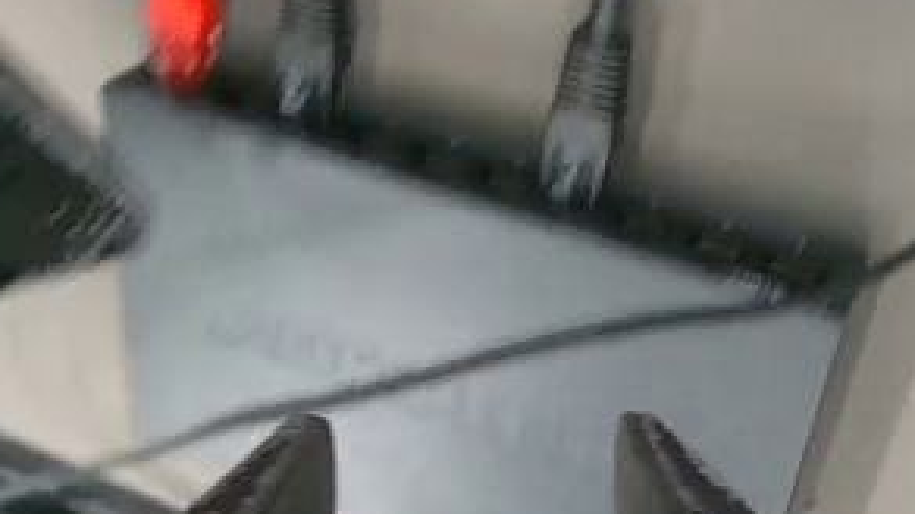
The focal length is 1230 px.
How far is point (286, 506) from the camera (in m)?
0.11
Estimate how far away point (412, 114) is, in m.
0.26
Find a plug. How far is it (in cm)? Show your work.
Location: (581, 133)
Opposite edges: (562, 205), (608, 39)
Apparent size = sqrt((608 - 562)**2 + (205 - 39)**2) = 172 px
Physical size ~ 3.3 cm
Depth = focal length * physical size / apparent size = 1230 * 3.3 / 172 = 23.6 cm
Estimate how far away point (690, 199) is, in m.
0.24
